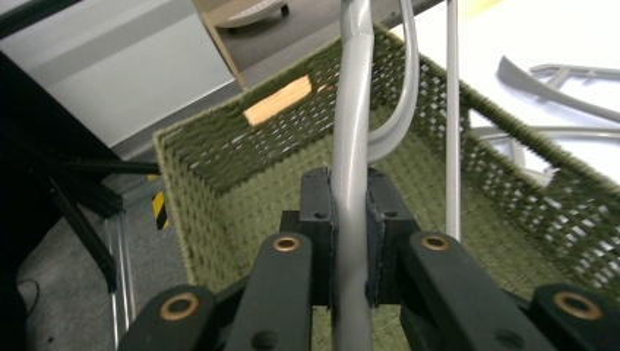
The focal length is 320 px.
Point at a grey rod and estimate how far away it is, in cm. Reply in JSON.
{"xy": [351, 325], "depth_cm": 8.3}
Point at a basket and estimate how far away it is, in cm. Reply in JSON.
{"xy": [541, 237], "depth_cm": 26.2}
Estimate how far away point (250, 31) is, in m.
1.82
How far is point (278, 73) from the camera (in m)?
0.33
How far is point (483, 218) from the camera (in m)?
0.30
